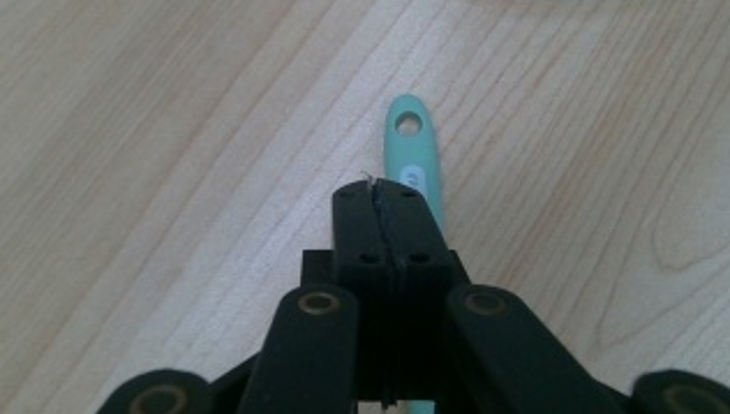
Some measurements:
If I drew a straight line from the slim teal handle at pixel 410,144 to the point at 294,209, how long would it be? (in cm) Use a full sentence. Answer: The segment joining the slim teal handle at pixel 410,144 and the point at 294,209 has a length of 4.0 cm.
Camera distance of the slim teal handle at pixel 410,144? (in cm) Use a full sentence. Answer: The slim teal handle at pixel 410,144 has a depth from the camera of 14.6 cm.
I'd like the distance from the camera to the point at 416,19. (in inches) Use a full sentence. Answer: The distance between the lens and the point at 416,19 is 6.0 in.
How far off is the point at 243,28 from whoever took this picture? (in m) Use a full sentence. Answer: In this image, the depth of the point at 243,28 is roughly 0.156 m.
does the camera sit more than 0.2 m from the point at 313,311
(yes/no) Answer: No
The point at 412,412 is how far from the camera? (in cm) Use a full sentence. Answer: The distance from the camera to the point at 412,412 is 14.0 cm.
